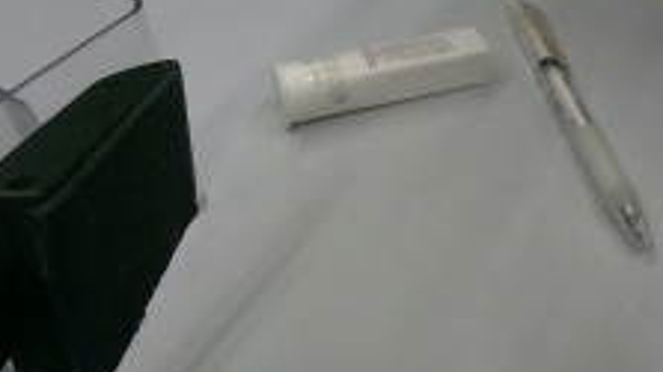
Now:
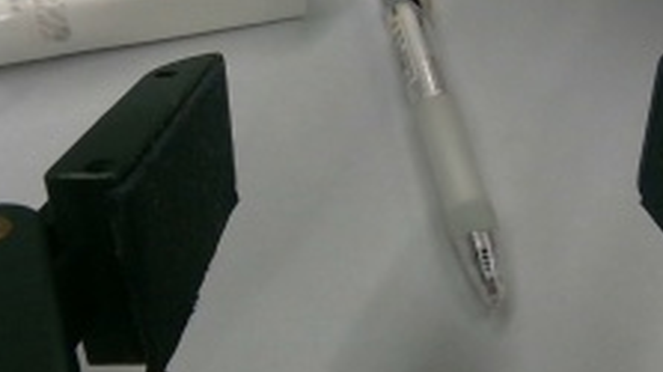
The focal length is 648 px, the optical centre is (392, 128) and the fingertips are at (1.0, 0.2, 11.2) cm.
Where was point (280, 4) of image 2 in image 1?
[472, 74]
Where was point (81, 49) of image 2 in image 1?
[349, 108]
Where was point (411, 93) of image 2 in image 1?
[567, 126]
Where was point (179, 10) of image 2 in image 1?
[411, 81]
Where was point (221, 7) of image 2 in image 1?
[436, 78]
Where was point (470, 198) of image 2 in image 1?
[617, 185]
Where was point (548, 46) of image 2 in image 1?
[657, 92]
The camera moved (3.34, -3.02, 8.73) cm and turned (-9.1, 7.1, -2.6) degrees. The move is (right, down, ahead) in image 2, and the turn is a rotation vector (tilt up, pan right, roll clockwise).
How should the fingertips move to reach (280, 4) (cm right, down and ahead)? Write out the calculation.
In image 1: (472, 74)
Lens distortion: small
With the camera's turn undone = (472, 74) rotated by (9.1, -7.1, 2.6) degrees = (397, -29)
Shift in x = 397 − 280 = 117 px
Pixels from centre = 397 − 392 = 5 px
Depth = (focal length × move right − pixels from centre × move ahead) ÷ shift = (648 × 3.34 − 5 × 8.73) ÷ 117 = (2164.32 − 43.65) ÷ 117 = 2120.67 ÷ 117 = 18.1 cm
Right of the camera = (x − centre x) × depth ÷ focal length = (280 − 392) × 18.1 ÷ 648 = -3.1 cm
Down from the camera = (y − centre y) × depth ÷ focal length = (4 − 128) × 18.1 ÷ 648 = -3.5 cm
Offset = (right, down, depth) − fingertips = (-3.1, -3.5, 18.1) − (1.0, 0.2, 11.2) = (-4.1, -3.7, 6.9) cm
Would the fingertips close on that exact spot? no
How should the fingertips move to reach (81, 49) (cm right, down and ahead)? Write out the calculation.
In image 1: (349, 108)
Lens distortion: small
With the camera's turn undone = (349, 108) rotated by (9.1, -7.1, 2.6) degrees = (269, -2)
Shift in x = 269 − 81 = 188 px
Pixels from centre = 269 − 392 = -123 px
Depth = (focal length × move right − pixels from centre × move ahead) ÷ shift = (648 × 3.34 − (-123) × 8.73) ÷ 188 = (2164.32 − (-1073.79)) ÷ 188 = 3238.11 ÷ 188 = 17.2 cm
Right of the camera = (x − centre x) × depth ÷ focal length = (81 − 392) × 17.2 ÷ 648 = -8.3 cm
Down from the camera = (y − centre y) × depth ÷ focal length = (49 − 128) × 17.2 ÷ 648 = -2.1 cm
Offset = (right, down, depth) − fingertips = (-8.3, -2.1, 17.2) − (1.0, 0.2, 11.2) = (-9.3, -2.3, 6.0) cm
Would the fingertips close on that exact spot? no
